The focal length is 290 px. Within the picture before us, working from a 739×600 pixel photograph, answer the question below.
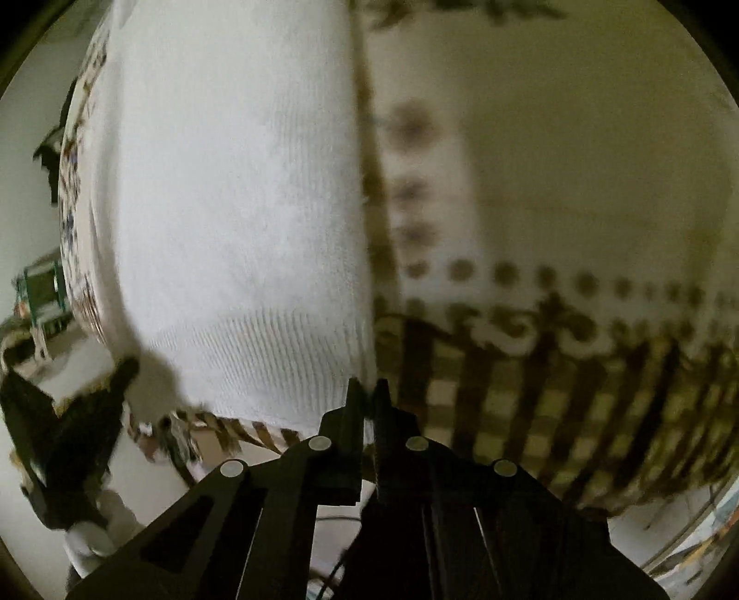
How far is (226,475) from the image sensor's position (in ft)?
0.21

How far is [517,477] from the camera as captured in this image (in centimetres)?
5.9

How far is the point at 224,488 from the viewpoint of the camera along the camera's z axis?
0.06 m

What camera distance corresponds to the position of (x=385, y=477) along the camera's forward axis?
6.7cm

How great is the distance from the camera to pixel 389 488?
2.52 inches
